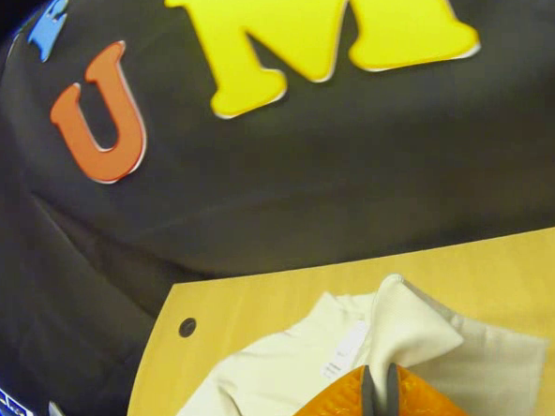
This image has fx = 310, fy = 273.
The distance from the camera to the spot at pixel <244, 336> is 51.7 cm.
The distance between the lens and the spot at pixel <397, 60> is 32.8 cm.
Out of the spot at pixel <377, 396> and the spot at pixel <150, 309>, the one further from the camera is the spot at pixel <150, 309>.
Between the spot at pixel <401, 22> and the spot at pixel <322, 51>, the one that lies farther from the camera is the spot at pixel <322, 51>.
